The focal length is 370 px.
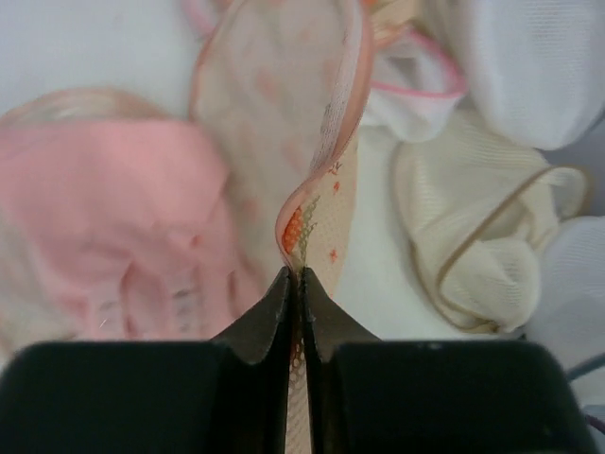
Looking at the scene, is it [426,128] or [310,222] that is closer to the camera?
[310,222]

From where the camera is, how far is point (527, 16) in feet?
0.928

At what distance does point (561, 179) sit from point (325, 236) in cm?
24.3

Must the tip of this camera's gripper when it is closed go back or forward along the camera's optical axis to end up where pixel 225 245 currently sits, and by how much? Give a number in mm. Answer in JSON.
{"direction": "forward", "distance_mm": 141}

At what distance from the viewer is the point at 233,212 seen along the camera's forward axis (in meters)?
0.295

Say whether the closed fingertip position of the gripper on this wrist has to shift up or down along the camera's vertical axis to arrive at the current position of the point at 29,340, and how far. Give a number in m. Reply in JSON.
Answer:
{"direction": "down", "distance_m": 0.055}

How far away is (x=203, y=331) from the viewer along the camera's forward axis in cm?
27.6

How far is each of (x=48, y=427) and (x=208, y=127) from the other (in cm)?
29.1

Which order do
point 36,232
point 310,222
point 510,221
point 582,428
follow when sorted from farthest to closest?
point 510,221 → point 36,232 → point 310,222 → point 582,428

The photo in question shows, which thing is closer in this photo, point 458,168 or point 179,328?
point 179,328

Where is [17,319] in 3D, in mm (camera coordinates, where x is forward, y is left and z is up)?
(246, 190, -61)

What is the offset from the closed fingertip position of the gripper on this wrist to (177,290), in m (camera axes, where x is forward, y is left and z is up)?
(0.127, 0.091, -0.026)

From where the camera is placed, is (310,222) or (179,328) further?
(179,328)

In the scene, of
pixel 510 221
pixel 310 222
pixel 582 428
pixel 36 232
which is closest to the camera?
pixel 582 428

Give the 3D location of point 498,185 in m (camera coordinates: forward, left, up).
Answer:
(0.298, -0.160, 0.034)

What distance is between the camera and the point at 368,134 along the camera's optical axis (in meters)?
0.338

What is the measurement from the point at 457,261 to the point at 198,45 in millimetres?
273

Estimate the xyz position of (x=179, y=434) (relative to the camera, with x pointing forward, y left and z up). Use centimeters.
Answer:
(3.1, 1.0, -1.8)

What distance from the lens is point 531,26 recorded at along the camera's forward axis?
284 mm

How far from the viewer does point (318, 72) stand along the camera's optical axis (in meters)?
0.291

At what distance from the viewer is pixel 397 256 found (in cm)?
33.3

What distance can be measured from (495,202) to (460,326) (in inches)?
4.77

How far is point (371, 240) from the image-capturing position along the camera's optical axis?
0.327 m

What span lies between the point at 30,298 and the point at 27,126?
0.400ft

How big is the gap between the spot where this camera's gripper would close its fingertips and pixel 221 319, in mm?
153

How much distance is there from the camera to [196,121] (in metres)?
0.296

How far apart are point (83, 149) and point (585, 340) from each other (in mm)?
405
